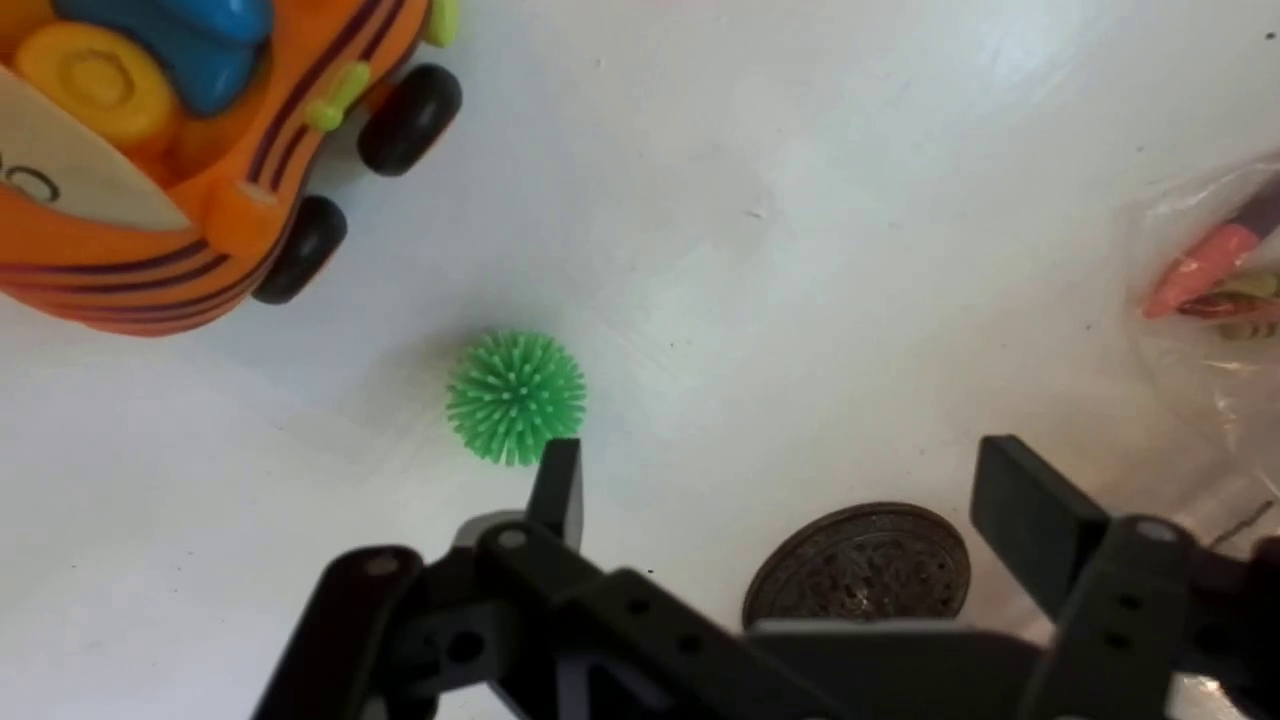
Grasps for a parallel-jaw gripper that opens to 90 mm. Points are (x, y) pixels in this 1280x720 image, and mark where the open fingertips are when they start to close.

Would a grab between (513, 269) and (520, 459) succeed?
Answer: Yes

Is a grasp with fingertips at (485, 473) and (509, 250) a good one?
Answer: Yes

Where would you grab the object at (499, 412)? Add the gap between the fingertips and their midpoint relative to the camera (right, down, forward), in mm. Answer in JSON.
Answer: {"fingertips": [[446, 438], [585, 306]], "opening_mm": 57, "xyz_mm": [-37, 2, 208]}

